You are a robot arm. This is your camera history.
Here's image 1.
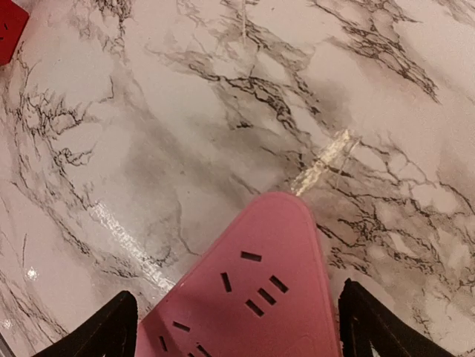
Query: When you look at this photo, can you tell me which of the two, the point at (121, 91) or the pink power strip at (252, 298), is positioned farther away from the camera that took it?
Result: the point at (121, 91)
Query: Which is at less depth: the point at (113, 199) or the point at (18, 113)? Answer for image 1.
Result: the point at (113, 199)
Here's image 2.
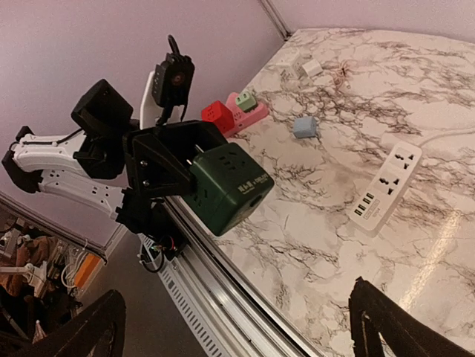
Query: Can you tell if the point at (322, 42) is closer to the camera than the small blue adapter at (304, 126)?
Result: no
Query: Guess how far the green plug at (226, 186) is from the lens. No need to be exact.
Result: 8 inches
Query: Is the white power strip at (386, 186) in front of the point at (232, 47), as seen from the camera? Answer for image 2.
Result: yes
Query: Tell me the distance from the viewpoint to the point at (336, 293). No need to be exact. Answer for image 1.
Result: 4 inches
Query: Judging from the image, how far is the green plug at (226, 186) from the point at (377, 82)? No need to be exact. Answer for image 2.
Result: 19 inches
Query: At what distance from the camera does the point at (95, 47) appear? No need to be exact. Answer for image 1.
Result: 6 inches
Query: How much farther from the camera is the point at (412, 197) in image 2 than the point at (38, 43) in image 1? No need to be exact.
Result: 6 inches
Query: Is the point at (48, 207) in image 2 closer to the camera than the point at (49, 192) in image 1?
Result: no
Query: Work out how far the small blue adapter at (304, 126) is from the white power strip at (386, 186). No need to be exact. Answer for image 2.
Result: 9 inches
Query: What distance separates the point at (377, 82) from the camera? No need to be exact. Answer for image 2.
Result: 19 inches
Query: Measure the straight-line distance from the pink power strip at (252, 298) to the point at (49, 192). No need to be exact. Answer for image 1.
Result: 6 inches
